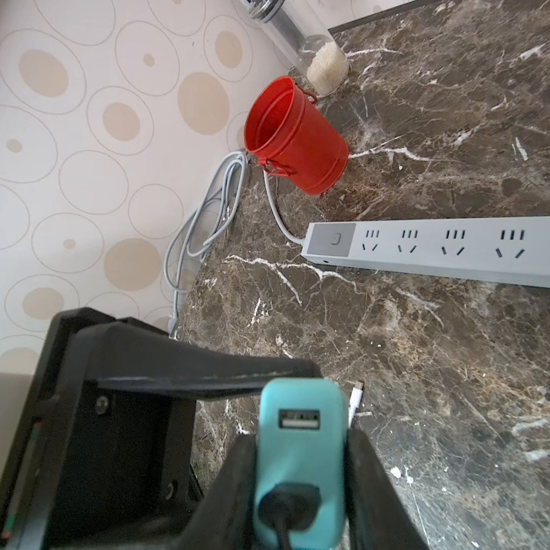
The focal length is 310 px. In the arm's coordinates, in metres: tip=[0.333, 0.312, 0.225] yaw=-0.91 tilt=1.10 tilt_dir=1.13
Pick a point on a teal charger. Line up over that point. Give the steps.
Teal charger: at (300, 405)
Where the gripper would land: (302, 448)
Offset right in the picture ~ 0.006 m
Offset up in the picture ~ 0.011 m
Picture right, in the arm's axes = (cos(yaw), sin(yaw)) = (cos(-0.91), sin(-0.91)) = (0.614, -0.790)
Picture up, in the arm's axes = (-sin(yaw), cos(yaw)) = (0.790, 0.614)
Move = offset right * picture right + offset up * picture up = 0.006 * (0.614, -0.790) + 0.011 * (0.790, 0.614) = (0.012, 0.002) m
Goal = tip + move = (0.333, 0.312) + (0.012, 0.002) = (0.345, 0.314) m
Length of the move = sqrt(0.012**2 + 0.002**2) = 0.012 m
Already lined up (within 0.02 m)? 0.012 < 0.02, so yes
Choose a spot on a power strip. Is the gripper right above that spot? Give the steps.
Power strip: at (528, 257)
Where the gripper would land: (302, 448)
Offset right in the picture ~ 0.063 m
Offset up in the picture ~ 0.114 m
Picture right, in the arm's axes = (cos(yaw), sin(yaw)) = (cos(-0.91), sin(-0.91)) = (0.614, -0.790)
Picture up, in the arm's axes = (-sin(yaw), cos(yaw)) = (0.790, 0.614)
Move = offset right * picture right + offset up * picture up = 0.063 * (0.614, -0.790) + 0.114 * (0.790, 0.614) = (0.129, 0.020) m
Goal = tip + move = (0.333, 0.312) + (0.129, 0.020) = (0.462, 0.332) m
Length of the move = sqrt(0.129**2 + 0.020**2) = 0.131 m
Lined up (within 0.02 m)? 0.131 >= 0.02, so no
